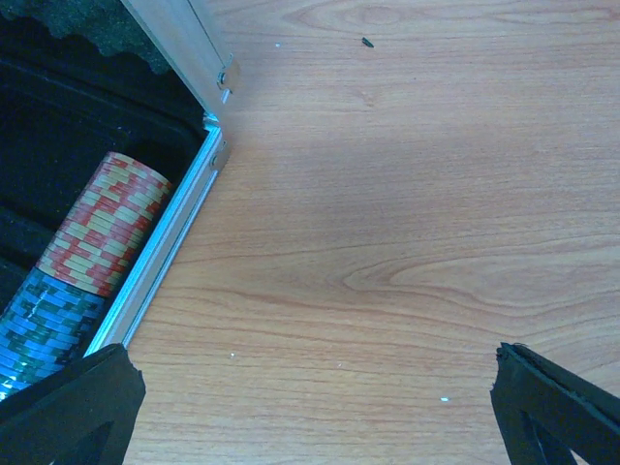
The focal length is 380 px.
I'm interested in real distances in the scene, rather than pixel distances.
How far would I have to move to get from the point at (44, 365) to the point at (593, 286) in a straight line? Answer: 29 cm
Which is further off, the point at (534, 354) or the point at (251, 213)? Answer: the point at (251, 213)
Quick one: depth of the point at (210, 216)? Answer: 23 cm
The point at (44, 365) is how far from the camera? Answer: 17 cm
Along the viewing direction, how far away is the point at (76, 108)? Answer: 23 cm
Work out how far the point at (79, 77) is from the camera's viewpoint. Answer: 21 cm
